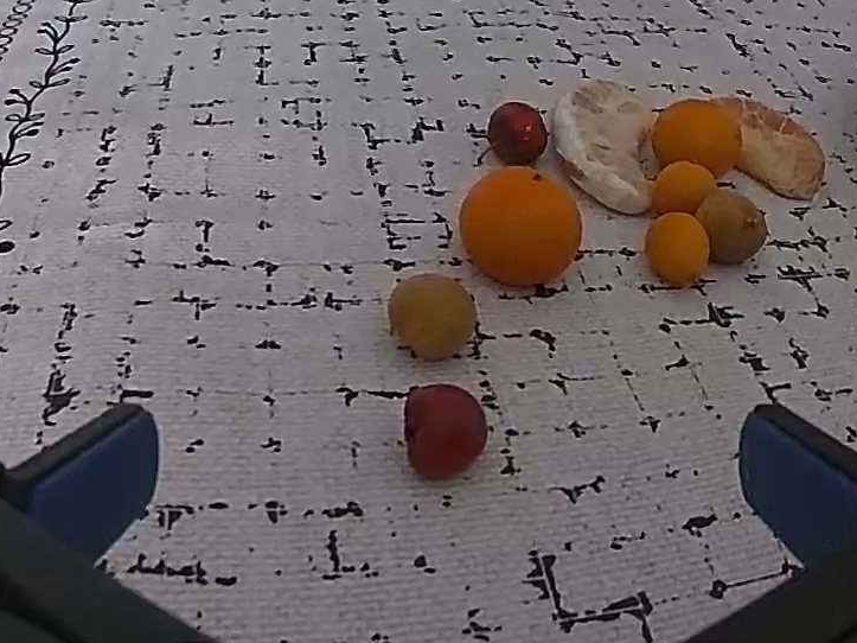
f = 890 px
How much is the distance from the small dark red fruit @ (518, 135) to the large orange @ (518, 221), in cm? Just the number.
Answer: 7.5
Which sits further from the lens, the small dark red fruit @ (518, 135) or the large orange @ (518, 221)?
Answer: small dark red fruit
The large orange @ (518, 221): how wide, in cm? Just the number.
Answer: 4.1
